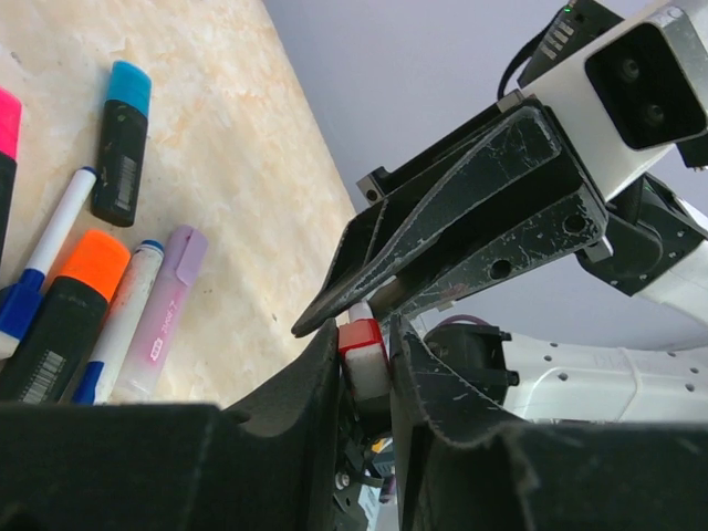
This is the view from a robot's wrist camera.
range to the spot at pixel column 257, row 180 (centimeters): 43.2
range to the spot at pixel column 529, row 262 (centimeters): 18.9
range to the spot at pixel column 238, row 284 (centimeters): 36.5
